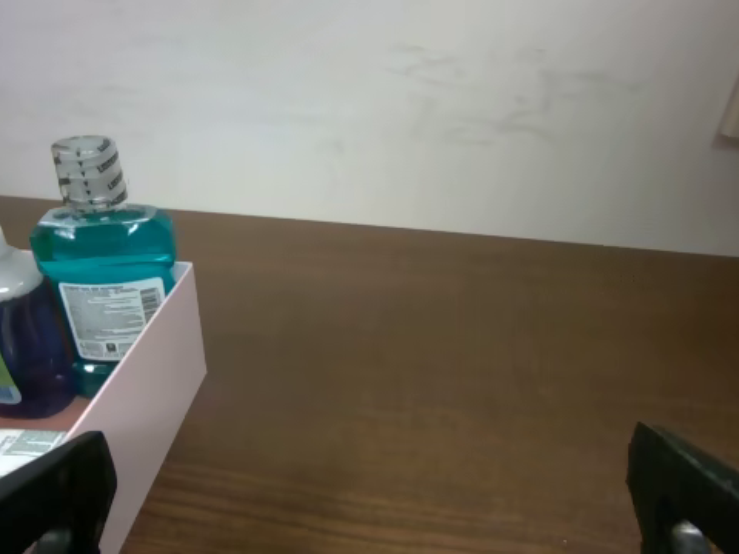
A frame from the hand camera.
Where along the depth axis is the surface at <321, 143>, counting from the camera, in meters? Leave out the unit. 0.590
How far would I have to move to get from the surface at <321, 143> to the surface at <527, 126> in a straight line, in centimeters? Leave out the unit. 23.6
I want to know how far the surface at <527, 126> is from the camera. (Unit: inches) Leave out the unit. 22.2
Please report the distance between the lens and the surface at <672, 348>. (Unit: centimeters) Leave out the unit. 44.2
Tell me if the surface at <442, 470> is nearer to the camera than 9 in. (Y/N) N
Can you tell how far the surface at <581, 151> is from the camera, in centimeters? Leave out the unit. 57.4
